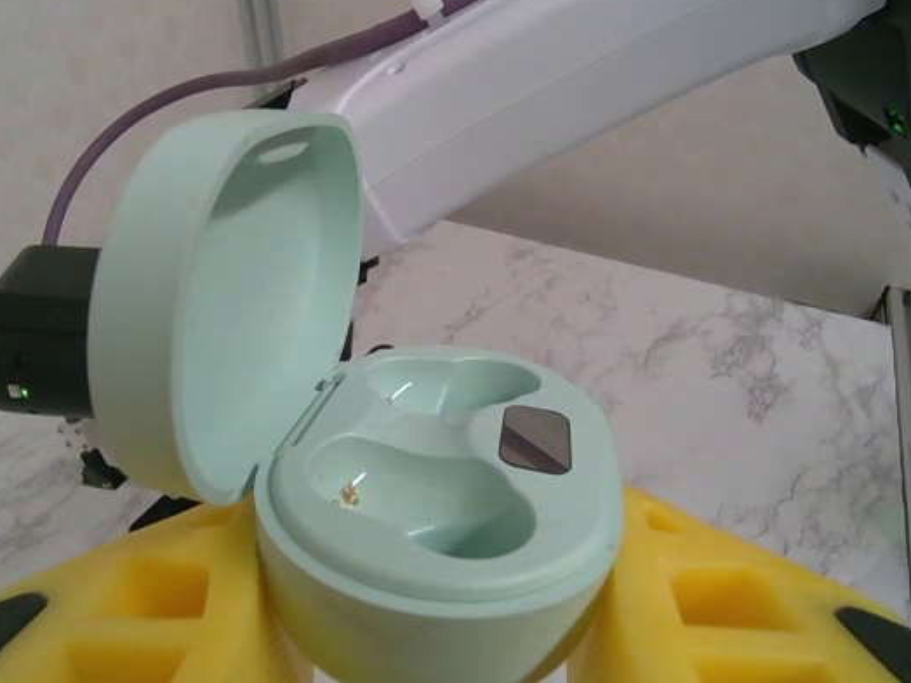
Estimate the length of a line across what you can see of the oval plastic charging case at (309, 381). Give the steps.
Real span ≈ 5.9 cm
Endpoints: (131, 181), (559, 663)
Span in pixels = √((559 - 131)² + (663 - 181)²) = 645 px
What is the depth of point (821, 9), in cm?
19.4
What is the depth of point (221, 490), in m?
0.069
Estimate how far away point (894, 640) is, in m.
0.055
